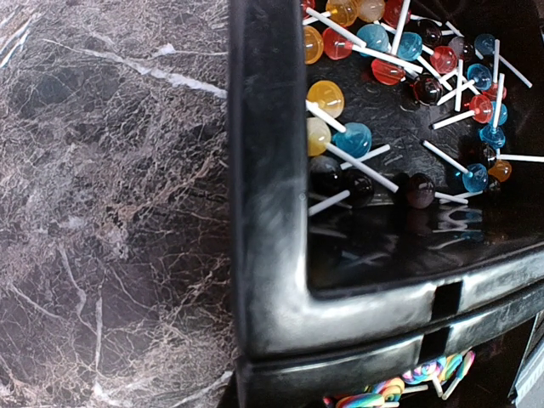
From the camera, how far is the spot at (x=124, y=313)? Answer in centimeters. Answer in JSON.
Answer: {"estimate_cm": 13.0}
I want to know how far the spot at (x=427, y=81) is from the spot at (x=49, y=126). Answer in centimeters. Answer in JSON.
Answer: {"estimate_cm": 18.5}
Work out which of the spot at (x=427, y=81) and the spot at (x=176, y=388) is closer to the camera. Answer in JSON.
Answer: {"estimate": "spot at (x=427, y=81)"}
What's the straight distance from the spot at (x=124, y=313) over to the spot at (x=200, y=239)? Answer in centimeters. Answer in JSON.
Answer: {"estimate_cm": 5.6}
Compute the depth of the spot at (x=49, y=126) in camera coordinates. Answer in centimeters. Answer in JSON.
Answer: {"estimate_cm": 11.9}
What's the depth of the spot at (x=104, y=47) in this frame? Answer in centimeters. Answer in JSON.
Answer: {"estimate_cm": 12.3}
